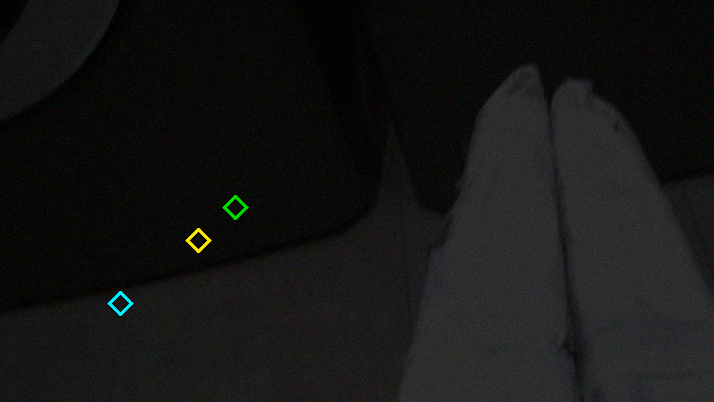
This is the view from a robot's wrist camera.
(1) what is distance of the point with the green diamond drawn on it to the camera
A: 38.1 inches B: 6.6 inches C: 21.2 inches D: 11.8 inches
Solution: A
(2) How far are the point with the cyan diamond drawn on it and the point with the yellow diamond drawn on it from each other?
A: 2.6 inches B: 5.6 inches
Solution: B
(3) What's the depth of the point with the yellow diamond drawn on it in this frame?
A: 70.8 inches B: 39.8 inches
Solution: B
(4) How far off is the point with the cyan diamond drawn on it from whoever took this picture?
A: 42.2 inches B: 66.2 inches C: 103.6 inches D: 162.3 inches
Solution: A
